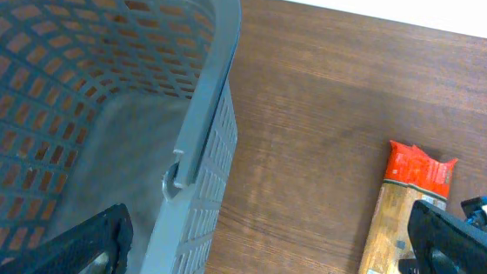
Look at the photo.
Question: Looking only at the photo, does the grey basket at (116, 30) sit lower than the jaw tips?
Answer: No.

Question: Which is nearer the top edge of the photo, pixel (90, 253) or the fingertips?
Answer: The fingertips.

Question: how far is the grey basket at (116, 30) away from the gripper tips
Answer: Approximately 31.3 cm.

